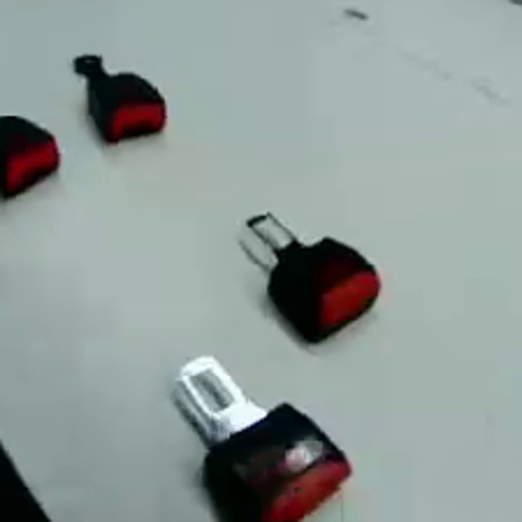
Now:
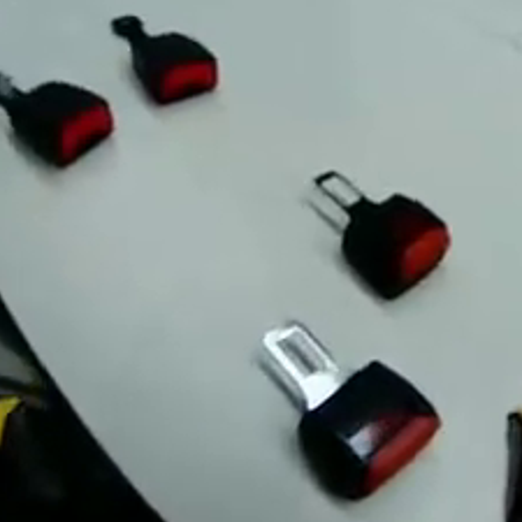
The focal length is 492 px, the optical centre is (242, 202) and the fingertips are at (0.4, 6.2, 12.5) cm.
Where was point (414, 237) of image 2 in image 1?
[342, 281]
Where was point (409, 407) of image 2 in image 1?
[317, 451]
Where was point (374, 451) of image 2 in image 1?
[278, 493]
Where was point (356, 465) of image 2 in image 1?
[258, 506]
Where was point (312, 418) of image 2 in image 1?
[216, 456]
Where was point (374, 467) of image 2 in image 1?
[278, 510]
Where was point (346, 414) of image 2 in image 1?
[251, 455]
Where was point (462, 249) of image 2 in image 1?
[393, 296]
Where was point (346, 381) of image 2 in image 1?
[254, 422]
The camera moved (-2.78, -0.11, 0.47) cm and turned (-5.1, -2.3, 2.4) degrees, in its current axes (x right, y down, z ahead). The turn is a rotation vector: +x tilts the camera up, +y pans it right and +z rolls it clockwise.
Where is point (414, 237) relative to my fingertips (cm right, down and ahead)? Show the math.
In image 1: (342, 281)
Lens distortion: too large to triangulate
Depth by eye ≈ 24.8 cm
Right of the camera ≈ 9.0 cm
Down from the camera ≈ 1.9 cm
From the fingertips = (right, down, depth) - fingertips = (9.0, 1.9, 24.8) - (0.4, 6.2, 12.5) = (8.6, -4.3, 12.3) cm
Between the fingers? no
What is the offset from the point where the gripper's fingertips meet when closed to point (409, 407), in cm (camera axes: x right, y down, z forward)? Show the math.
In image 1: (317, 451)
Lens distortion: too large to triangulate
Depth by eye ≈ 18.5 cm
Right of the camera ≈ 7.0 cm
Down from the camera ≈ 8.6 cm
From the fingertips = (right, down, depth) - fingertips = (7.0, 8.6, 18.5) - (0.4, 6.2, 12.5) = (6.6, 2.4, 6.0) cm
Between the fingers? no
